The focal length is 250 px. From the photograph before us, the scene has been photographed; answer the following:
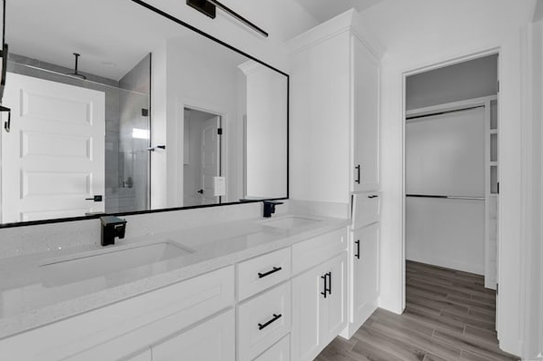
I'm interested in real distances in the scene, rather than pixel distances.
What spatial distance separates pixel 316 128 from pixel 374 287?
1.48m

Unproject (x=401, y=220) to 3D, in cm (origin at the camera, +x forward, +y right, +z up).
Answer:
(224, 117, -36)

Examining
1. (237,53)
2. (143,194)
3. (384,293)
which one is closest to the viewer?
(143,194)

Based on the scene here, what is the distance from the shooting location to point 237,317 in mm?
1066

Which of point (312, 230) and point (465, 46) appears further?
point (465, 46)

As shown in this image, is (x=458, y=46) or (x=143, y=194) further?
(x=458, y=46)

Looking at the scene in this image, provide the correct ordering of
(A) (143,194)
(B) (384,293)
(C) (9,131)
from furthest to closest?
(B) (384,293) → (A) (143,194) → (C) (9,131)

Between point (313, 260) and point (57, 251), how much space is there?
1.22 meters

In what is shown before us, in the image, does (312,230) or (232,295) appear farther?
(312,230)

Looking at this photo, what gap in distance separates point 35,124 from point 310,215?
1.68 metres

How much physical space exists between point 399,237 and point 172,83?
2.16 metres

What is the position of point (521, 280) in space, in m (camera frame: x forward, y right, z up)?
(1.66, 1.68, -0.68)

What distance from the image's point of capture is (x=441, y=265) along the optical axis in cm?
326

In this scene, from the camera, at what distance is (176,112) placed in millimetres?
1497

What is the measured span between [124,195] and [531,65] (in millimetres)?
2536

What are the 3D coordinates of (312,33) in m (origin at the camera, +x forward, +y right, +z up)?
(2.00, 0.33, 1.16)

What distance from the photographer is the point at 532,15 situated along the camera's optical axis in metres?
1.55

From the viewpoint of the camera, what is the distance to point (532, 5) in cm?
151

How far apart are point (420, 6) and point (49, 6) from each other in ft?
8.27

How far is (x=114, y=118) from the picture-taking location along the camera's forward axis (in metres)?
1.25

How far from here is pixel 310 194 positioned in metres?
2.07

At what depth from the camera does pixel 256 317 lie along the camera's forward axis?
3.78 ft

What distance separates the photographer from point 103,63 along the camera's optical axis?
1232 mm
